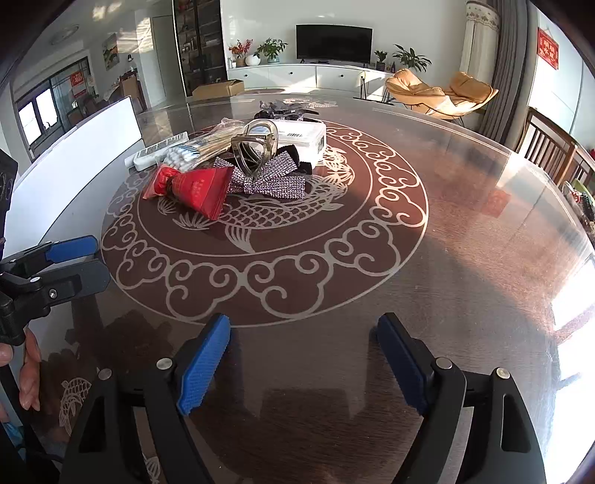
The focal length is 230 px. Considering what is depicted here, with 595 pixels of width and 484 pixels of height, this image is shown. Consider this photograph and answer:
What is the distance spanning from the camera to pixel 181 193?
0.163 meters

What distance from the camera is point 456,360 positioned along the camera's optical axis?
0.337 ft

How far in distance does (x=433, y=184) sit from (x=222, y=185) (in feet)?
0.678

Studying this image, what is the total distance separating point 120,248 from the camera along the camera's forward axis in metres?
0.158

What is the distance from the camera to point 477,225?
17.1 cm

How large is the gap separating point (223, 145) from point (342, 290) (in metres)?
0.216

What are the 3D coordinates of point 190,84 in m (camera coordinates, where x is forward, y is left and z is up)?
(2.419, 1.674, 2.574)

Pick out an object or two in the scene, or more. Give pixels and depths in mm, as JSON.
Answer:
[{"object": "white plastic box", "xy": [301, 136], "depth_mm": 196}, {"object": "sparkly bow", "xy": [275, 182], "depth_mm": 174}]

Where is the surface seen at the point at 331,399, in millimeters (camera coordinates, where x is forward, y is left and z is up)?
(97, -15, -71)

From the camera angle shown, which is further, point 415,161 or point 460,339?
point 415,161

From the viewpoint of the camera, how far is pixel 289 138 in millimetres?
196

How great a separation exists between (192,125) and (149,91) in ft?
15.072

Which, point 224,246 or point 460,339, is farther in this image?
point 224,246

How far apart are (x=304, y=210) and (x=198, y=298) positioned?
0.102 m

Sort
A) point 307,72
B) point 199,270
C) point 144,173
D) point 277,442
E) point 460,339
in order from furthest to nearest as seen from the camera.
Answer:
point 307,72
point 144,173
point 199,270
point 460,339
point 277,442

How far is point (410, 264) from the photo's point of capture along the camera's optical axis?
0.478 feet

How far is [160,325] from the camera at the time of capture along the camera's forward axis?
11.9cm

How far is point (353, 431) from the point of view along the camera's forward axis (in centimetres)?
8.6
